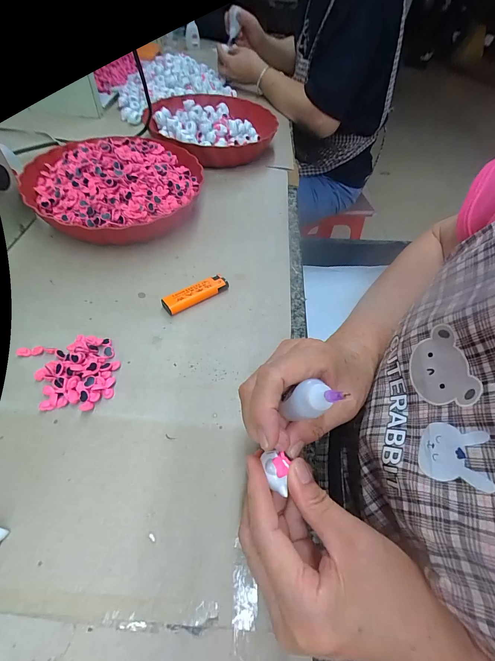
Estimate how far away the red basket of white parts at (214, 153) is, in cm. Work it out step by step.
Opposite edges: (150, 122), (273, 137)
Actual size ≈ 23.8 cm
Apparent size = √((273 − 150)² + (137 − 122)²) = 124 px
Focal length ≈ 300 px
Distance from the camera = focal length × actual size ÷ apparent size = 300 × 23.8 ÷ 124 = 57.6 cm
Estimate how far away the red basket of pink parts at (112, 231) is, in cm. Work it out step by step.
Opposite edges: (17, 184), (202, 184)
Actual size ≈ 25.9 cm
Apparent size = 202 − 17 = 185 px
Distance from the camera = focal length × actual size ÷ apparent size = 300 × 25.9 ÷ 185 = 42.0 cm
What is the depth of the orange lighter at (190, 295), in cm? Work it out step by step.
Opposite edges: (164, 308), (226, 280)
Actual size ≈ 8.1 cm
Apparent size = √((226 − 164)² + (308 − 280)²) = 68 px
Distance from the camera = focal length × actual size ÷ apparent size = 300 × 8.1 ÷ 68 = 35.7 cm
